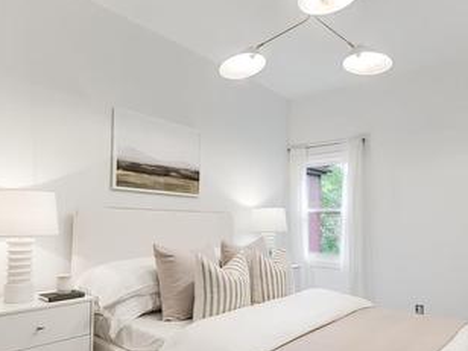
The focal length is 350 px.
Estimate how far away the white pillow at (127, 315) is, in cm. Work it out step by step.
Edge pixels: (106, 326), (156, 293)
True span ≈ 36.3 cm
Apparent span = √((156 - 106)² + (326 - 293)²) = 60 px
Depth = focal length · true span / apparent span = 350 · 36.3 / 60 = 211.7 cm
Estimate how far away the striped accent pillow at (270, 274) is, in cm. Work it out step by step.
Edge pixels: (261, 252), (261, 303)
True span ≈ 34.7 cm
Apparent span = 303 - 252 = 51 px
Depth = focal length · true span / apparent span = 350 · 34.7 / 51 = 238.1 cm
